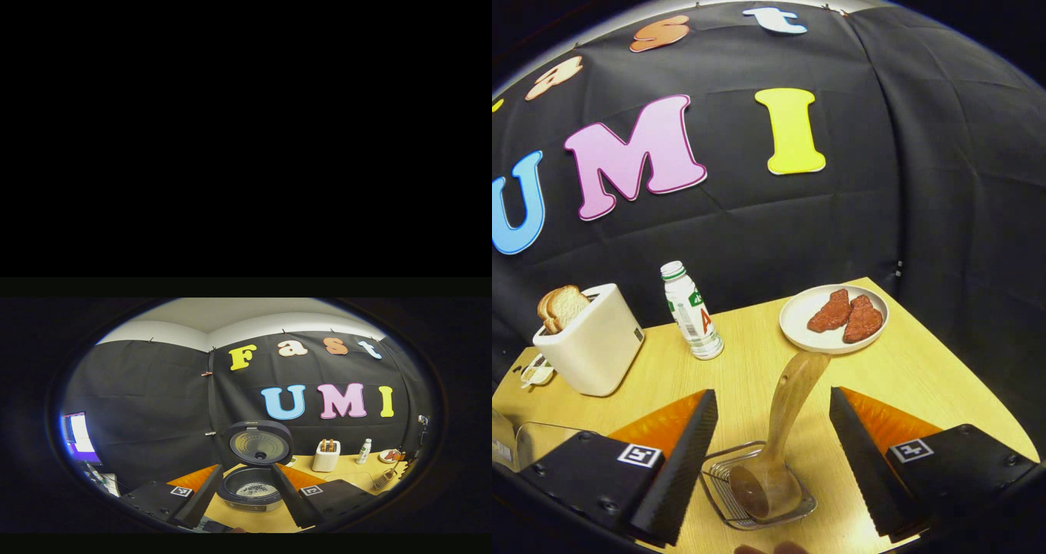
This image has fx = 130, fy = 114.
**Camera-to-dark round rice cooker at (252, 490) range? Use a full sentence.**
Along the camera's viewing axis, the dark round rice cooker at (252, 490) is 39.9 cm out.

**If you measured straight from the dark round rice cooker at (252, 490) to the spot at pixel (305, 344) with a ruler, what would you get? Use a full sentence.**
Measured in 3D, the distance from the dark round rice cooker at (252, 490) to the spot at pixel (305, 344) is 111.5 cm.

**Tell me the distance from the viewpoint to the spot at pixel (305, 344). Use a full sentence.**
The spot at pixel (305, 344) is at a depth of 72.4 cm.

**How far away from the viewer does the spot at pixel (203, 382) sit? Use a full sentence.**
Relative to the camera, the spot at pixel (203, 382) sits at a depth of 112.3 cm.

**Figure out whether the spot at pixel (300, 344) or the spot at pixel (333, 356) is nearer the camera. Use a full sentence.**
Of the spot at pixel (333, 356) and the spot at pixel (300, 344), the one in front from the camera's view is the spot at pixel (333, 356).

**Using depth, how far is the spot at pixel (159, 409) from the spot at pixel (342, 382)? Use a full sentence.**
The estimated distance from the spot at pixel (342, 382) to the spot at pixel (159, 409) is 136.9 cm.

